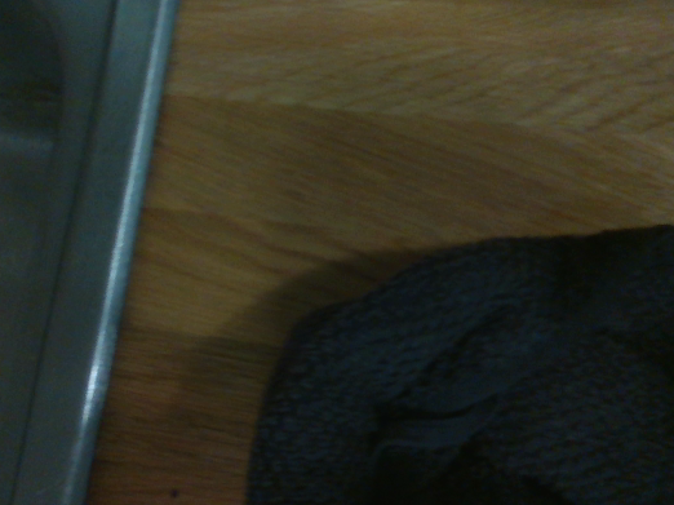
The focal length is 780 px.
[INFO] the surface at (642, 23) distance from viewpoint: 30.7 cm
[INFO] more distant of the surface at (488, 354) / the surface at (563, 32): the surface at (563, 32)
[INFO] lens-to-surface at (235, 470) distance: 29.3 cm
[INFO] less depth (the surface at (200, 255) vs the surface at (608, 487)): the surface at (608, 487)
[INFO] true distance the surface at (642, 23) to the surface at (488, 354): 15.3 cm
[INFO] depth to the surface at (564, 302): 25.0 cm
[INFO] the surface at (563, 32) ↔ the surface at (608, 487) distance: 17.0 cm
